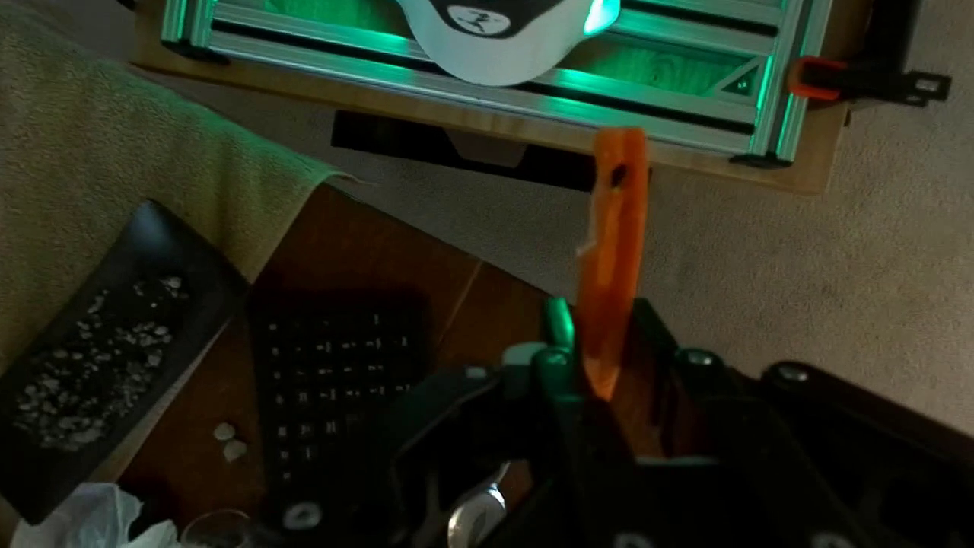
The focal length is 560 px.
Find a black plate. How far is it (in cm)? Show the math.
Pixel: (174, 242)
Endpoints: (48, 324), (159, 414)
Apparent size = √((159 − 48)² + (414 − 324)²) = 143 px
Real size ≈ 10.7 cm
Depth = focal length × real size ÷ apparent size = 560 × 10.7 ÷ 143 = 41.9 cm
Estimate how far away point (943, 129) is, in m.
1.19
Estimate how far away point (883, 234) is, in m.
1.22
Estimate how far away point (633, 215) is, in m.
0.15
